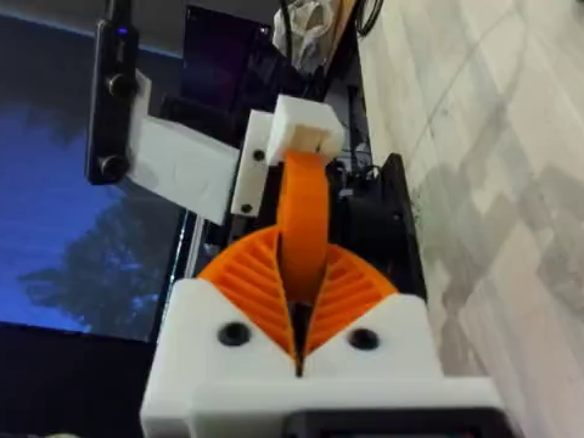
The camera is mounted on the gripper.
From this vantage point, how far off is point x=410, y=258? Around 0.434 m.
Which is closest to the camera between point x=6, y=308 and point x=184, y=111? Point x=184, y=111.
What depth does the camera see point x=80, y=235 at? Around 2.333 m.
How far from the camera would you say point x=436, y=100 is? Around 0.467 m.
point x=332, y=330 vs point x=503, y=326, which is further away Point x=503, y=326.
Point x=503, y=326 from point x=436, y=100, distance? Around 0.255 m.
Say how far point x=80, y=235 is from point x=6, y=308. Around 0.484 m.
